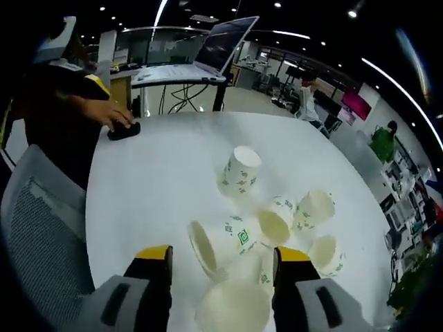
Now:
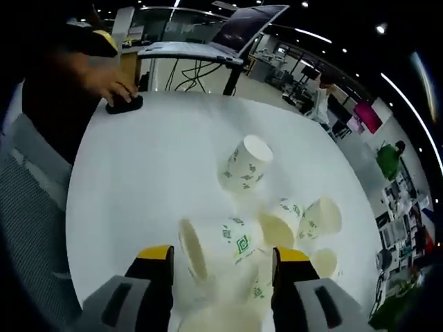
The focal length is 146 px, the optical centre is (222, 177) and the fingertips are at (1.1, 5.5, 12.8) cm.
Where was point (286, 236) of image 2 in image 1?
[282, 228]
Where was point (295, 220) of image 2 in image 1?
[289, 213]
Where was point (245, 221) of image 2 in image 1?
[244, 218]
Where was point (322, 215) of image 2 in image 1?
[313, 204]
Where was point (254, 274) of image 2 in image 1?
[259, 263]
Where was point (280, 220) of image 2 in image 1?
[276, 215]
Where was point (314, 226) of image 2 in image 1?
[308, 216]
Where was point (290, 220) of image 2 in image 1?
[284, 214]
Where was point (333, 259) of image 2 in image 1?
[333, 243]
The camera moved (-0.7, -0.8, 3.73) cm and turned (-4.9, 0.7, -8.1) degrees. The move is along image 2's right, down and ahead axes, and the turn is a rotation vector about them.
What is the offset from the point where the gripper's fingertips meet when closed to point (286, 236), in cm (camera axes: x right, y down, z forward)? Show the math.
In image 1: (282, 228)
Lens distortion: too large to triangulate
Depth by eye ~ 17.2 cm
Right of the camera ~ 8.6 cm
Down from the camera ~ 8.0 cm
From the fingertips = (right, down, depth) - fingertips = (8.6, 8.0, 17.2) - (1.1, 5.5, 12.8) = (7.5, 2.5, 4.4) cm
If I closed now, would that point be between the fingertips? no
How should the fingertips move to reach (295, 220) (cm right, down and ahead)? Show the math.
In image 1: (289, 213)
Lens distortion: too large to triangulate
Depth by eye ~ 17.6 cm
Right of the camera ~ 10.1 cm
Down from the camera ~ 5.9 cm
From the fingertips = (right, down, depth) - fingertips = (10.1, 5.9, 17.6) - (1.1, 5.5, 12.8) = (9.0, 0.4, 4.8) cm
If I closed now, would that point be between the fingertips? no
